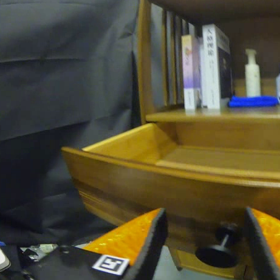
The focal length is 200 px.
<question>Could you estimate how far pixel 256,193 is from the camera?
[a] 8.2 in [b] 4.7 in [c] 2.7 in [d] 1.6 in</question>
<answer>[b]</answer>
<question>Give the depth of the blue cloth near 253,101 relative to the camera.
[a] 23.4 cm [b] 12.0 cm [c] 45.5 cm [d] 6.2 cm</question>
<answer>[c]</answer>
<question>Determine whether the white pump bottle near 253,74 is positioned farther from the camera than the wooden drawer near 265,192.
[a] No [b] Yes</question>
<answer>[b]</answer>
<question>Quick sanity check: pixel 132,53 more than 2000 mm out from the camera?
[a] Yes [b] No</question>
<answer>[b]</answer>
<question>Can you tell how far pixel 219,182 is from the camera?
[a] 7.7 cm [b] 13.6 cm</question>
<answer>[b]</answer>
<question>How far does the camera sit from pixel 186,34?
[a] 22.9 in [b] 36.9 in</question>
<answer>[a]</answer>
